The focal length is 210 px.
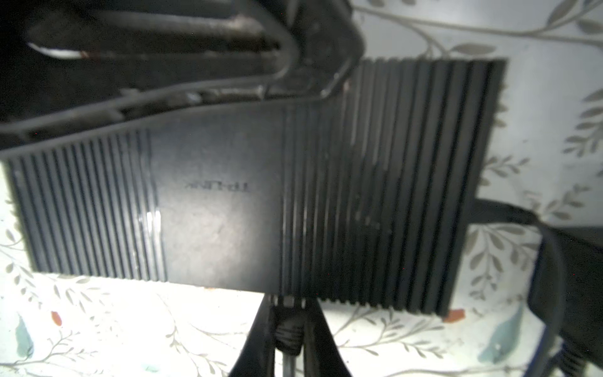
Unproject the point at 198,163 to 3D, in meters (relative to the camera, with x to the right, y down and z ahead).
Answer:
(-0.028, -0.006, 0.065)

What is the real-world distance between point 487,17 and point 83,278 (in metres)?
0.20

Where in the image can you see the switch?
(261, 195)

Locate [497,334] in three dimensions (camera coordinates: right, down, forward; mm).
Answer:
(90, 61, 91)

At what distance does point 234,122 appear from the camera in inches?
2.46

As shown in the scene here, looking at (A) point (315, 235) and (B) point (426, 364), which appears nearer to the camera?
(A) point (315, 235)

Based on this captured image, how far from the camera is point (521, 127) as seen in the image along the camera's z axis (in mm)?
73

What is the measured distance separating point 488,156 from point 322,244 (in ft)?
0.22

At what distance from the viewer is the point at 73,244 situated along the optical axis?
7.6 cm

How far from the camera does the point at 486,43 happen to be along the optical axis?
0.07 metres

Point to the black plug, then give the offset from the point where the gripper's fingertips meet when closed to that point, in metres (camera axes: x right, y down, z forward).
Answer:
[289, 329], offset (0.001, 0.002, -0.014)

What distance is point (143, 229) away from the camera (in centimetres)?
7.2

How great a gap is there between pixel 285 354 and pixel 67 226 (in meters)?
0.09

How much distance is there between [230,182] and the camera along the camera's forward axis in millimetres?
67

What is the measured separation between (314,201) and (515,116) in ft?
0.25

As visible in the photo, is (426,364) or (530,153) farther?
(426,364)

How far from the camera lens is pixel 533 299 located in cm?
8.1

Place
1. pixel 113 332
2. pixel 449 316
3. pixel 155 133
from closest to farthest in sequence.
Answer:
1. pixel 155 133
2. pixel 449 316
3. pixel 113 332

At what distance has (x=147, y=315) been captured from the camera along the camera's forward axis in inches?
4.32
